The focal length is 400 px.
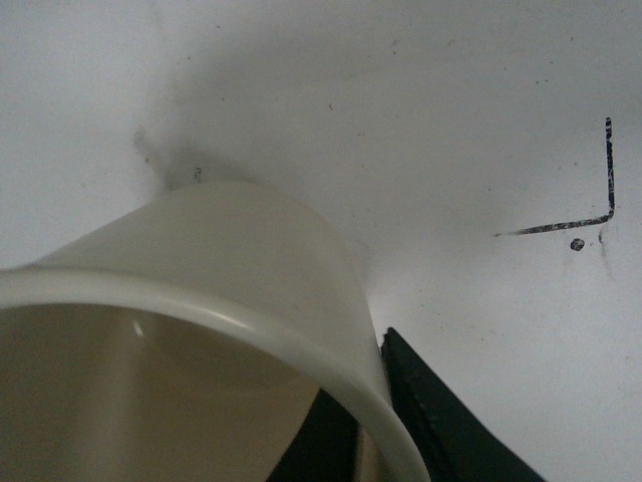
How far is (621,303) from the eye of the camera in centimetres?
14.6

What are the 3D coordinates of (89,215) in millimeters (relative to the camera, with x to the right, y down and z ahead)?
(-90, -12, 154)

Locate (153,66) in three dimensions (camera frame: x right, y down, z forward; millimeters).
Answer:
(-61, -65, 143)

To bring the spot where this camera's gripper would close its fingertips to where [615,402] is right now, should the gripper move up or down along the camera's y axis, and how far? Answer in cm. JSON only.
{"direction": "down", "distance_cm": 3.7}

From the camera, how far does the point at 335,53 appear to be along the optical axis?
0.139m

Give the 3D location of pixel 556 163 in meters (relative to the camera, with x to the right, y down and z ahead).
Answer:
(0.083, -0.029, 0.139)

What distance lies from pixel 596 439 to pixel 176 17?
0.733 feet

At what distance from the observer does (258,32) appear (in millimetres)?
139

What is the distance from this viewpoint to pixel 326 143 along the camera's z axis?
5.64 inches

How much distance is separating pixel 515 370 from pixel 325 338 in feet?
0.369

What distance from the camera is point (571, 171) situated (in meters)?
0.139

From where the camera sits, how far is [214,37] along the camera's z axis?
0.460 ft

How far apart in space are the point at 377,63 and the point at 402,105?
1.7cm

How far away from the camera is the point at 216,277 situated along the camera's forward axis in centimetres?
7.1

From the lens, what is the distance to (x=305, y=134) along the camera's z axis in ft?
0.470

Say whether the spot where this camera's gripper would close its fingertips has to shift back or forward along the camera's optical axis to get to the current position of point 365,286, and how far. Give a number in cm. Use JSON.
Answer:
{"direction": "forward", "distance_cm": 5.0}

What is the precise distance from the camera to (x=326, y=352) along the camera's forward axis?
0.206 feet

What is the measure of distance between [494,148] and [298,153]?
69 millimetres

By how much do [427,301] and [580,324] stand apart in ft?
0.188

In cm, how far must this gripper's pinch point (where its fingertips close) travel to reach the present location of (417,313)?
5.8

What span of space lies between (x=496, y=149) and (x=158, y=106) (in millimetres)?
122

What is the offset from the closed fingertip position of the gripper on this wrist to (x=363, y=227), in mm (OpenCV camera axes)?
(8, -29, 47)
